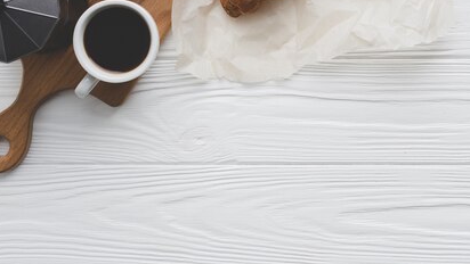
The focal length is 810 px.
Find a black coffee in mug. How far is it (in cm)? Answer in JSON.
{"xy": [118, 39], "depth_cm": 80.1}
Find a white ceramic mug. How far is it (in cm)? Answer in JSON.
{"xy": [94, 66], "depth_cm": 78.9}
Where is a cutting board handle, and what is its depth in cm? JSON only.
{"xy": [8, 131], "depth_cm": 86.2}
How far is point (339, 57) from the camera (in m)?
0.88
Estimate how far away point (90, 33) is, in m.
0.80
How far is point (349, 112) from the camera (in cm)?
88.3
